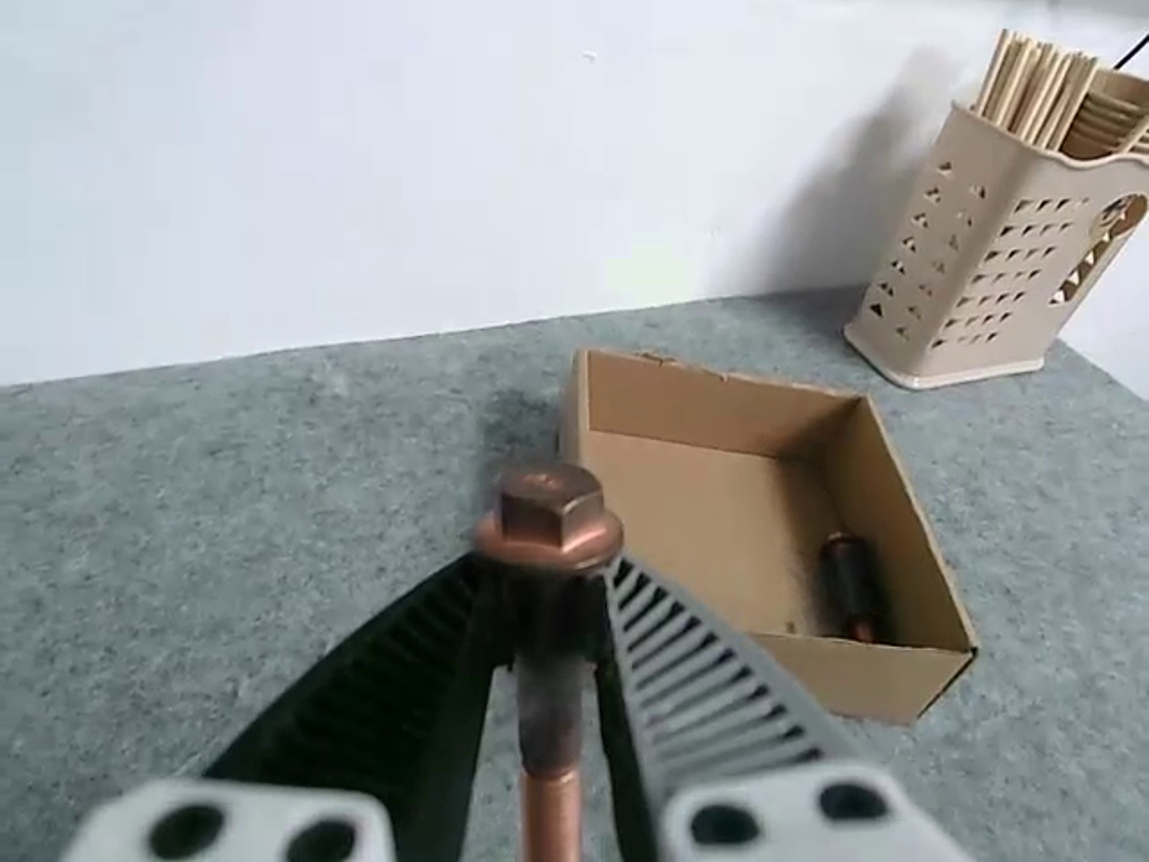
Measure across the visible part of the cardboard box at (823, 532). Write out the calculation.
Physical span ≈ 20.8 cm
Opposite edges: (586, 348), (976, 652)
Span in the image = √((976 − 586)² + (652 − 348)²) = 494 px
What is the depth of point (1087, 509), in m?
0.459
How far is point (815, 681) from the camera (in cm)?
30.6
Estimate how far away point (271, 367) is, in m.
0.409
